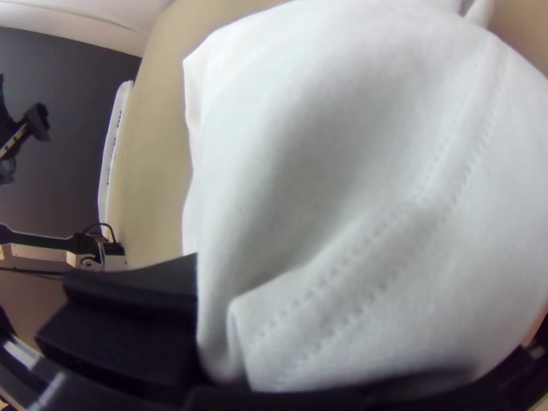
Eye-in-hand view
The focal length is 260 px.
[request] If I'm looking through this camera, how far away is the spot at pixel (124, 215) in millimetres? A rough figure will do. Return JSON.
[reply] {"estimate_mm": 576}
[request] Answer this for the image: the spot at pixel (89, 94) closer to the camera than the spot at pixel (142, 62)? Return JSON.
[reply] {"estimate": false}
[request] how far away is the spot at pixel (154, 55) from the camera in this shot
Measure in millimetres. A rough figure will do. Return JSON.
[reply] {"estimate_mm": 517}
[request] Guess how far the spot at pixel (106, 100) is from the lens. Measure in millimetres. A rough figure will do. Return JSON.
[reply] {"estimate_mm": 1257}
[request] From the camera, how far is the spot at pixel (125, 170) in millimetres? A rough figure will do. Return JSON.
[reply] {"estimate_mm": 584}
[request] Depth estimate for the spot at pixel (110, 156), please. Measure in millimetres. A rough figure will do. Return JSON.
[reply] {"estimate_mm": 1031}
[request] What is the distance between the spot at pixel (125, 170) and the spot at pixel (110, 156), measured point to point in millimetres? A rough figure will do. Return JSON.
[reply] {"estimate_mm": 604}
